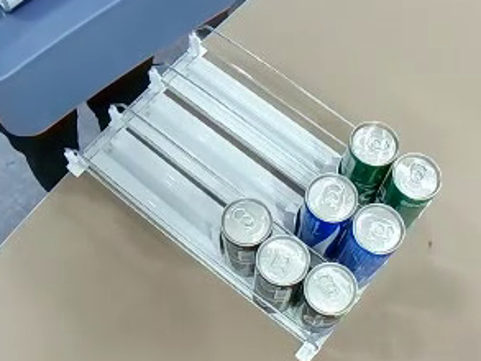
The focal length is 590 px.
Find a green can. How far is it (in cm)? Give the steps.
Pixel: (414, 181)
Edge pixels: (391, 171), (429, 200)
Size in pixels = sqrt((429 - 391)^2 + (200 - 171)^2) = 48 px
Real size ≈ 4.8 cm
Distance from the camera = focal length * real size / size in pixels = 590 * 4.8 / 48 = 59.0 cm
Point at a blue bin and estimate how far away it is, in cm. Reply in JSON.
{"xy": [35, 59], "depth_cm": 41.5}
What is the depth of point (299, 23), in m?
0.801
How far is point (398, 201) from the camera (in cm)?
59.5
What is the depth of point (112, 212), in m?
0.698
